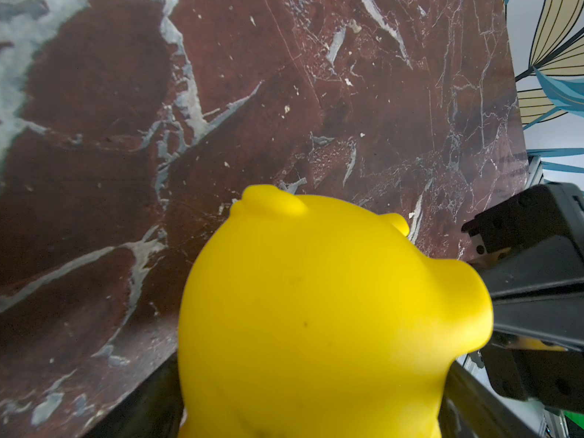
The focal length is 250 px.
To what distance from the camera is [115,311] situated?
0.418 feet

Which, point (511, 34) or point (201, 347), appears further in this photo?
point (511, 34)

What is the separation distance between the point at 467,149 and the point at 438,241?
128 millimetres

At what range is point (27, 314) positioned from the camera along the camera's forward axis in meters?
0.112

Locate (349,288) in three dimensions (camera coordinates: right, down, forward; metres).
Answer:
(0.017, 0.019, 0.070)

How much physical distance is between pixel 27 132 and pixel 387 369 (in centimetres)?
15.9

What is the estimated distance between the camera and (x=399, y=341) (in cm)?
6.9

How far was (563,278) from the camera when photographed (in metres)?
0.100

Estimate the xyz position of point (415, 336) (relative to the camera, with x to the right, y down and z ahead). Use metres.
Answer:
(0.036, 0.032, 0.070)

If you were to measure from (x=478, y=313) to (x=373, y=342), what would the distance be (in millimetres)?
40

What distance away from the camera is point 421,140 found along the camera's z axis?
257 millimetres

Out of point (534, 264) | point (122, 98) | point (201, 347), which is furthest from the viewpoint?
point (122, 98)

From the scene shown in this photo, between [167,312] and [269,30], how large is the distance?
17.2 cm

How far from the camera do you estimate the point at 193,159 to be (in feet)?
0.465

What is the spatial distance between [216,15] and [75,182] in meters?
0.111

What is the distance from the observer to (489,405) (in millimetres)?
63

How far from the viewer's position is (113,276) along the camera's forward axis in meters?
0.126

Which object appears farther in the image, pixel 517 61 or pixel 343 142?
pixel 517 61

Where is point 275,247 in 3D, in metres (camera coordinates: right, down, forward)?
(-0.005, 0.008, 0.077)

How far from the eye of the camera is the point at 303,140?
179 millimetres

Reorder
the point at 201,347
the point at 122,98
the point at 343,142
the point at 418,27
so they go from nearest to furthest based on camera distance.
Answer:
the point at 201,347 → the point at 122,98 → the point at 343,142 → the point at 418,27

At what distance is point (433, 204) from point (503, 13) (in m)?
0.326

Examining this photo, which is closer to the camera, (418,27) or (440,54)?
(418,27)
